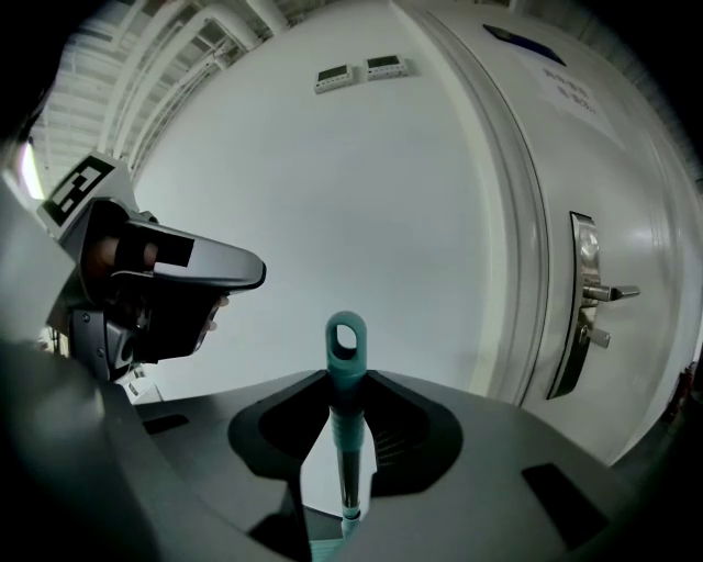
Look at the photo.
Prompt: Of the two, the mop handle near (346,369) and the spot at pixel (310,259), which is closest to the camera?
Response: The mop handle near (346,369)

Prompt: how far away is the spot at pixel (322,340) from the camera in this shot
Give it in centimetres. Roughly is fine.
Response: About 28 cm

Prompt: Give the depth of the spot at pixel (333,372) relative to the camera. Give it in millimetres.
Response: About 97 mm

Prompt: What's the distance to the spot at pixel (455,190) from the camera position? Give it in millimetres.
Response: About 198 mm

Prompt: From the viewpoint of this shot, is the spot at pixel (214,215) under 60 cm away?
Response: Yes

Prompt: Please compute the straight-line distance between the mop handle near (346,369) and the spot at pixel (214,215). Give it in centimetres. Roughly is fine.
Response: About 48 cm

